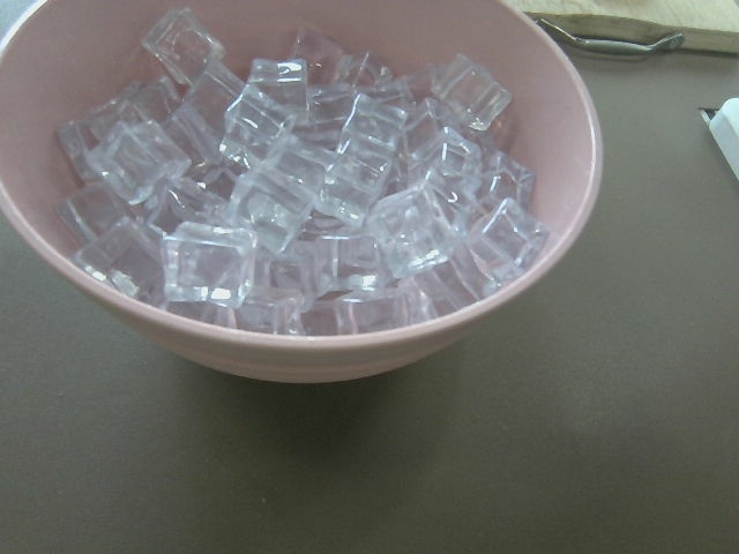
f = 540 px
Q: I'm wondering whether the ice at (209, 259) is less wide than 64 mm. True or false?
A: true
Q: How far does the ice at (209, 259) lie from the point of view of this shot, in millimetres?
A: 166
